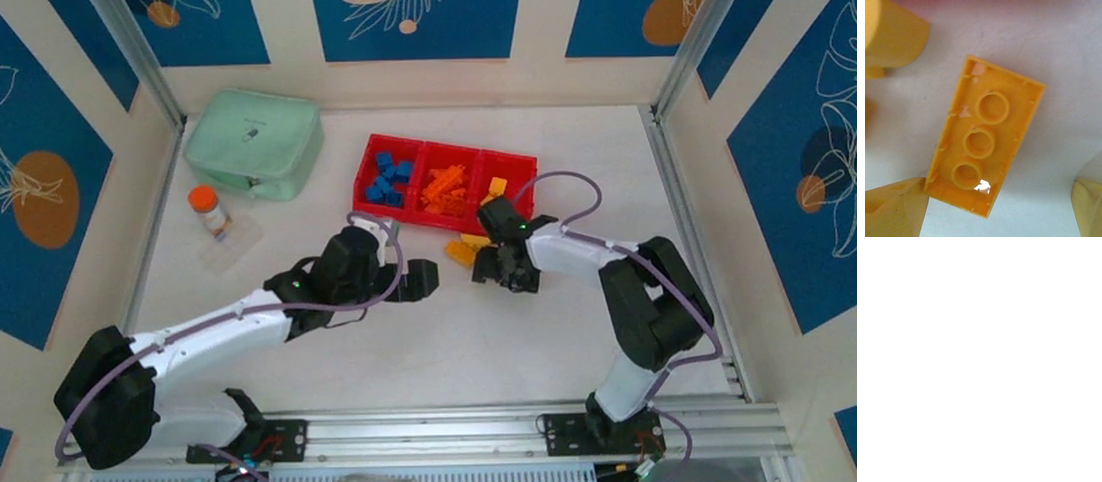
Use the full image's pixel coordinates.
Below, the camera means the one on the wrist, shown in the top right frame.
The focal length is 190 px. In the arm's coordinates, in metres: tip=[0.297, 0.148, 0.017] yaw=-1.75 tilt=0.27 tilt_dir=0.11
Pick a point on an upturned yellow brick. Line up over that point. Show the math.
Upturned yellow brick: pixel (985, 150)
Spot straight below the gripper: (1001, 187)
Error right in the picture ≈ -0.007 m
Error up in the picture ≈ 0.022 m
Picture right, in the arm's axes = (cos(yaw), sin(yaw)) = (cos(-1.75), sin(-1.75)) = (-0.178, -0.984)
Picture up, in the arm's axes = (-sin(yaw), cos(yaw)) = (0.984, -0.178)
Move = error right × picture right + error up × picture up = -0.007 × (-0.178, -0.984) + 0.022 × (0.984, -0.178) = (0.023, 0.003) m
Goal = tip + move = (0.297, 0.148) + (0.023, 0.003) = (0.320, 0.151) m
Distance to move = √(0.023² + 0.003²) = 0.023 m
Already lined up (within 0.02 m)? 0.023 ≥ 0.02, so no
